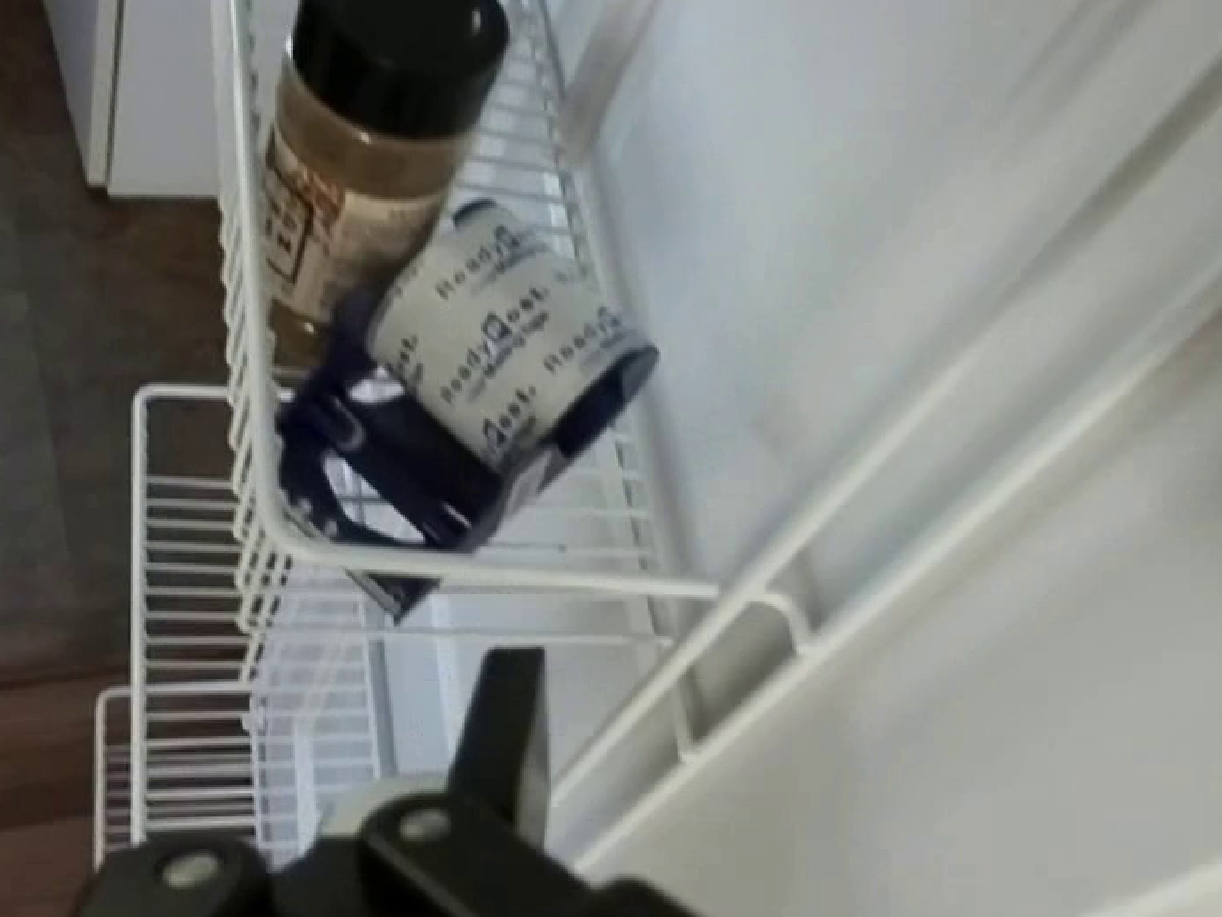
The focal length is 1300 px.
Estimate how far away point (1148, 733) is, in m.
0.225
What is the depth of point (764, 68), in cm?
34.1
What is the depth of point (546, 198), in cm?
44.5
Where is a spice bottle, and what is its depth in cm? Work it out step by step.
Position in the image: (402, 22)
Opposite edges: (272, 138), (449, 185)
Size in pixels = √((449 − 272)² + (185 − 138)²) = 183 px
Real size ≈ 4.1 cm
Depth = focal length × real size / size in pixels = 1300 × 4.1 / 183 = 29.1 cm
